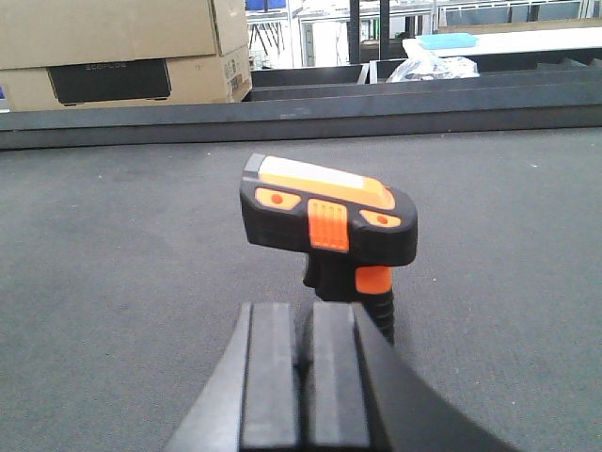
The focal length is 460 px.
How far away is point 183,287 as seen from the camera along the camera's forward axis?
19.17 inches

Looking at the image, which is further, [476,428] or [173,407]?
[173,407]

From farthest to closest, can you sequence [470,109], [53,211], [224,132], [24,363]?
1. [224,132]
2. [470,109]
3. [53,211]
4. [24,363]

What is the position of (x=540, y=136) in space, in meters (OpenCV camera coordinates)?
(0.408, -0.131, 0.803)

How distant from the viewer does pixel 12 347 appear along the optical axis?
1.389 feet

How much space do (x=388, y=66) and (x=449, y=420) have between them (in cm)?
182.3

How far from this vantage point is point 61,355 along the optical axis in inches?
16.08

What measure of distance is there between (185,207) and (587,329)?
50.0cm

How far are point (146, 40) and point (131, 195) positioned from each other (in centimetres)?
34.7

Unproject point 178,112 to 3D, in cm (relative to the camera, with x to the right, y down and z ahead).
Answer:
(-24.3, -19.7, 91.3)

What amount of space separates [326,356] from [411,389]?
19 mm

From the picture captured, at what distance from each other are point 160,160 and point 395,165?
42.8 centimetres

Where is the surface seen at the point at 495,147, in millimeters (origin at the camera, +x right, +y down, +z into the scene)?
(319, -108, 774)

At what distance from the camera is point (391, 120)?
0.865 m

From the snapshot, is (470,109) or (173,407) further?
(470,109)

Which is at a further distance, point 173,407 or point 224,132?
point 224,132

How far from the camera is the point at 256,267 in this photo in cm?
50.8

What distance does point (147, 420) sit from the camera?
1.114 feet

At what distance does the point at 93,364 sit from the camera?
0.395 metres

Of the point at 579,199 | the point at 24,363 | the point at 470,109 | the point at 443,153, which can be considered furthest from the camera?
the point at 470,109

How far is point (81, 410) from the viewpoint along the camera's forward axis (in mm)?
352

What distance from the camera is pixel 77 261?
0.554 metres

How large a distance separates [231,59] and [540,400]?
84.7 cm
